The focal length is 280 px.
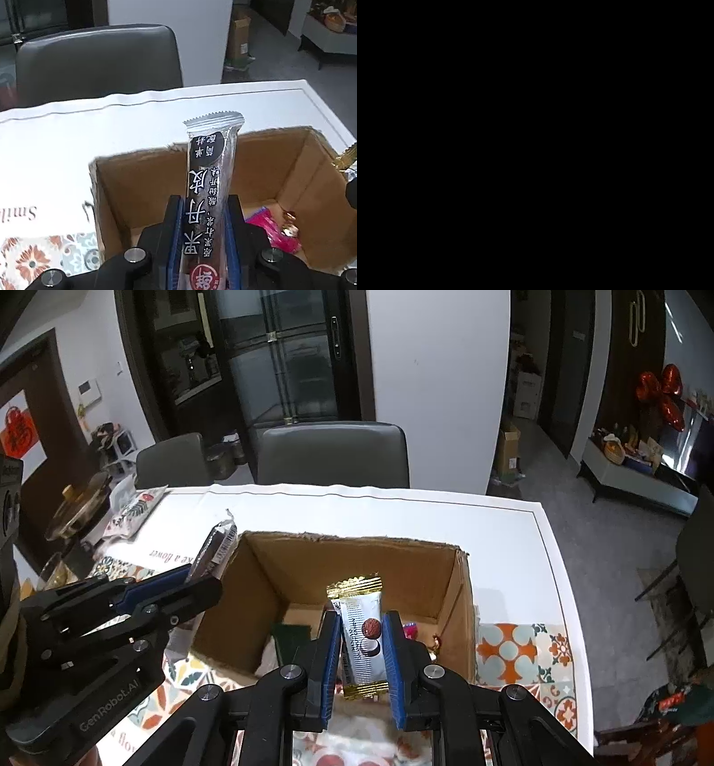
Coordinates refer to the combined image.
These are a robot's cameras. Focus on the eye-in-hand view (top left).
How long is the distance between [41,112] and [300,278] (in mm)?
555

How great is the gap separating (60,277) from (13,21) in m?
1.48

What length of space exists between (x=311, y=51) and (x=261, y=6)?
1.13m

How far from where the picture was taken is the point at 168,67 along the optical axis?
585mm

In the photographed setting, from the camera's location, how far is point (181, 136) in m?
0.48

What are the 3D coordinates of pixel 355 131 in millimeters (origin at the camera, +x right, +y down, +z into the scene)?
(1185, -81, 1573)

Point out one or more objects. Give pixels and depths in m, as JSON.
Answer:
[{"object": "long dark fruit-leather bar", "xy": [209, 210], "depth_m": 0.113}, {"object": "small gold-wrapped sweet", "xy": [289, 216], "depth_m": 0.345}]

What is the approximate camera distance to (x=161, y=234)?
9.8 centimetres

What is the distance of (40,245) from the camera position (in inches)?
12.93

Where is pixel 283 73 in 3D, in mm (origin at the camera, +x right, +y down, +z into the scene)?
(832, -573, 2024)

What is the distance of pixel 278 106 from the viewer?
0.55m

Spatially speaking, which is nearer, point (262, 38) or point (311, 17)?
point (311, 17)

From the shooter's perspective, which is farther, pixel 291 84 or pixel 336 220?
pixel 291 84

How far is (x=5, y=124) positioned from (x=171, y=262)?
0.55m

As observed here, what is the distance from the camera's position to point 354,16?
6.279ft

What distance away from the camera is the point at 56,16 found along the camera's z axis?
45.97 inches

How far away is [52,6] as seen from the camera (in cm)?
112.6

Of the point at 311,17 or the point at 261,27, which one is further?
the point at 261,27
